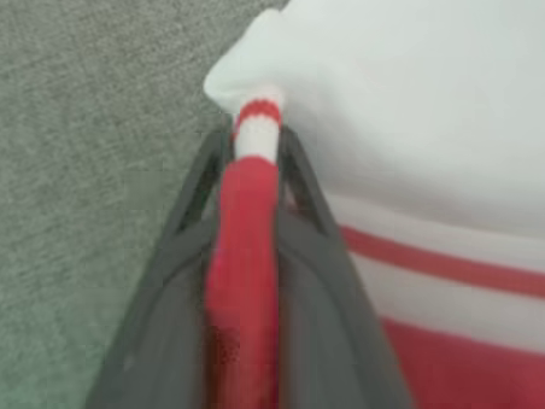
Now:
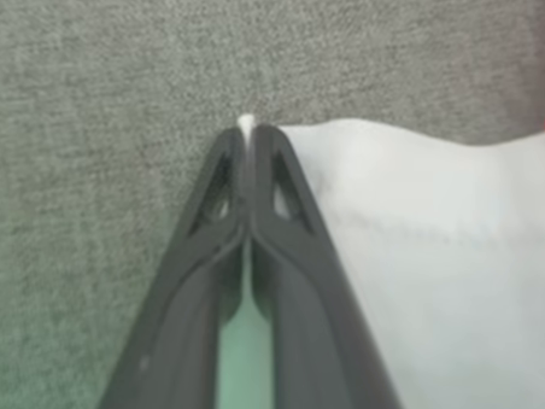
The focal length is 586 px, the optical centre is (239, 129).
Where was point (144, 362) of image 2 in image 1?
on the gripper
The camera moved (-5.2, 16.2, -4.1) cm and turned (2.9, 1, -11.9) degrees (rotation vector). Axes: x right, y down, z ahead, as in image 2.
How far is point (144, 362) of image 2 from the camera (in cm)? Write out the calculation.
Match in image 1: it moves with the camera, so can't triangulate
Depth ≈ 6.5 cm
